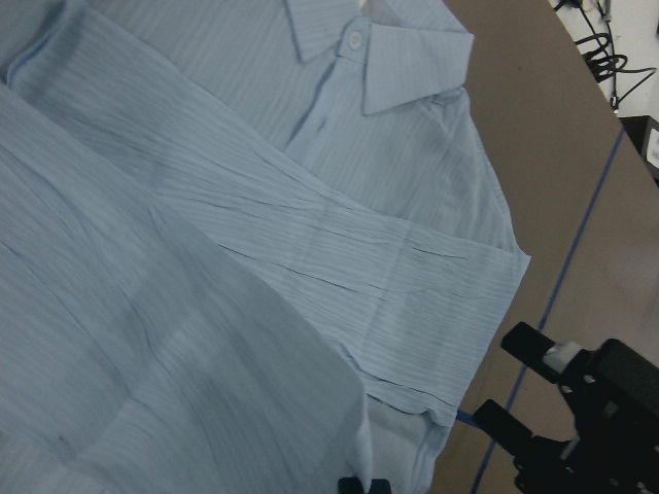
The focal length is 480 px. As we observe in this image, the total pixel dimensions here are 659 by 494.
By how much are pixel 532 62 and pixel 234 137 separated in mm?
331

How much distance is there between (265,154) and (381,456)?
282mm

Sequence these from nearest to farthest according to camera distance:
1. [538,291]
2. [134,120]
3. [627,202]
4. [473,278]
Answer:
[134,120], [473,278], [538,291], [627,202]

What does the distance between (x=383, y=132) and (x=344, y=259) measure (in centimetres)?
10.5

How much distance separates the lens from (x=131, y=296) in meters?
0.24

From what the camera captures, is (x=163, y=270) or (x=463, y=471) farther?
(x=463, y=471)

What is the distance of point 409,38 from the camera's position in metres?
0.38

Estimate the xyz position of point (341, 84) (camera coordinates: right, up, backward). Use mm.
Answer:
(8, 119, -345)

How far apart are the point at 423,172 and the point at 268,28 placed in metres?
0.17

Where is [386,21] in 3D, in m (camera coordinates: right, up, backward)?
(0.043, 0.173, -0.361)

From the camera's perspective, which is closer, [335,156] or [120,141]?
[120,141]

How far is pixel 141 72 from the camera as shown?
0.27 m

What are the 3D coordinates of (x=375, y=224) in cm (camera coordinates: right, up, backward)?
(3.6, 2.0, -38.1)

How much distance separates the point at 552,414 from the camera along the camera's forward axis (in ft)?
1.97

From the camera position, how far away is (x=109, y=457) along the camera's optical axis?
23.7 cm

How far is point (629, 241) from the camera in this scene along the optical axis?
0.66 meters

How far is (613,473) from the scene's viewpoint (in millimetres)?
280

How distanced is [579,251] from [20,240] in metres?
0.57

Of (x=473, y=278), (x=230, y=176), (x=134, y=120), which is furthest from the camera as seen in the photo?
(x=473, y=278)

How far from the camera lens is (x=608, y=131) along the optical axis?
1.900 ft

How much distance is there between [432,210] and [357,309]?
0.369 ft

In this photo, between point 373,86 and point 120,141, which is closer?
point 120,141

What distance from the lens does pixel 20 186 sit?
0.22 metres
